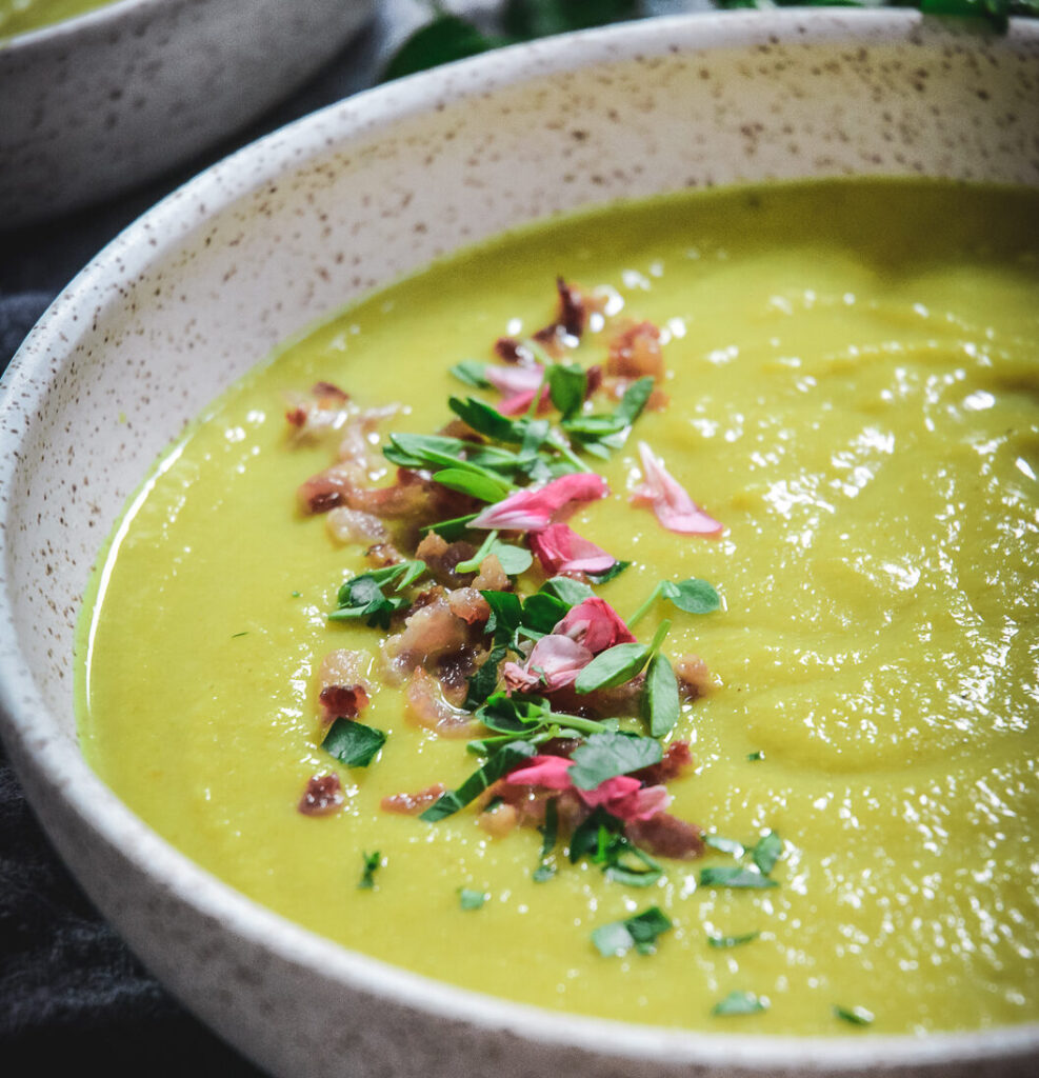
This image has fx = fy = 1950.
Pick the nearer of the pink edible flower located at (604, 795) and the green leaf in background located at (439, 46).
The pink edible flower is nearer the lens.

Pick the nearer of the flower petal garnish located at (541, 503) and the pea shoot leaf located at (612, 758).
The pea shoot leaf is nearer the lens.

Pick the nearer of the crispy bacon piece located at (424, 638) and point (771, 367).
The crispy bacon piece located at (424, 638) is nearer the lens.

